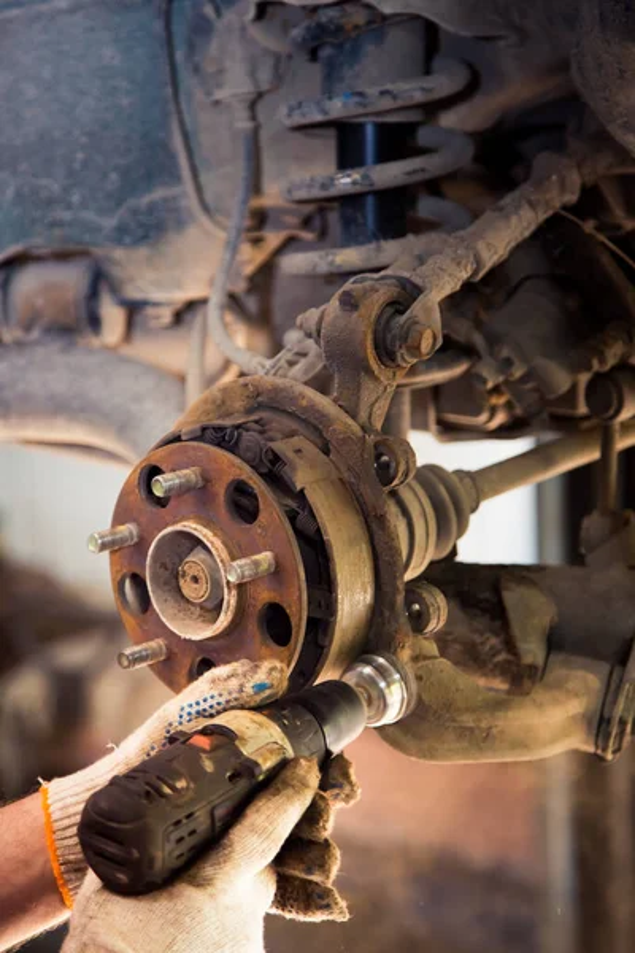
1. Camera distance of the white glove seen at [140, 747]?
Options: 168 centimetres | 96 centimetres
96 centimetres
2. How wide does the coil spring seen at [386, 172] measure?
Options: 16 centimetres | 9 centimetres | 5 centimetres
16 centimetres
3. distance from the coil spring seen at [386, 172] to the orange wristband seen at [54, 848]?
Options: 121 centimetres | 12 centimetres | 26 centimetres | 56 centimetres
56 centimetres
